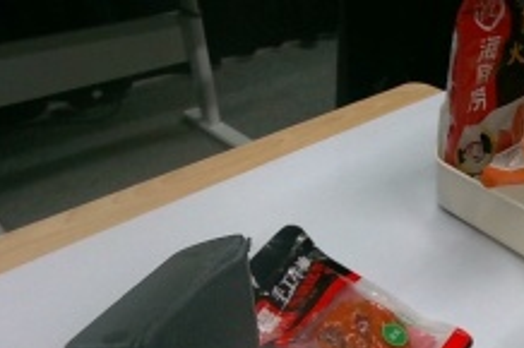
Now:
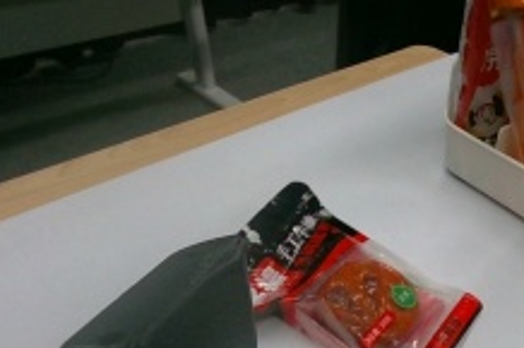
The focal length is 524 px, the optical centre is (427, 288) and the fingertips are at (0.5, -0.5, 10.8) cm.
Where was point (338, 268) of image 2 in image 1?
[332, 308]
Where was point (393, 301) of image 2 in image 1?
[384, 339]
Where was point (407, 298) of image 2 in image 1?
[398, 336]
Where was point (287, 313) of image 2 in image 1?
out of view
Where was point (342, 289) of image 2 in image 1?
[335, 329]
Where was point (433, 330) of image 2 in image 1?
out of view
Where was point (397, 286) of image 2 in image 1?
[388, 325]
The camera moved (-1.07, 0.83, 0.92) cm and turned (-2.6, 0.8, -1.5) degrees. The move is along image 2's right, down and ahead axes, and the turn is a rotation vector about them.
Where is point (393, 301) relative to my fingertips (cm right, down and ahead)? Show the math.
Match in image 1: (384, 339)
Lens distortion: small
Without the rotation = (384, 339) rotated by (2.6, -0.8, 1.5) degrees = (376, 314)
Shift in x = 376 − 393 = -17 px
Pixels from centre = 376 − 427 = -51 px
Depth = (focal length × move right − pixels from centre × move ahead) / shift = (524 × (-1.07) − (-51) × 0.92) / (-17) = (-560.68 − (-46.92)) / (-17) = -513.76 / (-17) = 30.2 cm
Right of the camera = (x − centre x) × depth / focal length = (393 − 427) × 30.2 / 524 = -2.0 cm
Down from the camera = (y − centre y) × depth / focal length = (301 − 288) × 30.2 / 524 = 0.7 cm
Offset = (right, down, depth) − fingertips = (-2.0, 0.7, 30.2) − (0.5, -0.5, 10.8) = (-2.5, 1.2, 19.4) cm
If I closed now, would that point be between the fingertips? no
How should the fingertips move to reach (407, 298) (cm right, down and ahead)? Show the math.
Match in image 1: (398, 336)
Lens distortion: small
Without the rotation = (398, 336) rotated by (2.6, -0.8, 1.5) degrees = (390, 311)
Shift in x = 390 − 407 = -17 px
Pixels from centre = 390 − 427 = -37 px
Depth = (focal length × move right − pixels from centre × move ahead) / shift = (524 × (-1.07) − (-37) × 0.92) / (-17) = (-560.68 − (-34.04)) / (-17) = -526.64 / (-17) = 31.0 cm
Right of the camera = (x − centre x) × depth / focal length = (407 − 427) × 31.0 / 524 = -1.2 cm
Down from the camera = (y − centre y) × depth / focal length = (298 − 288) × 31.0 / 524 = 0.6 cm
Offset = (right, down, depth) − fingertips = (-1.2, 0.6, 31.0) − (0.5, -0.5, 10.8) = (-1.7, 1.1, 20.2) cm
If I closed now, would that point be between the fingertips? no
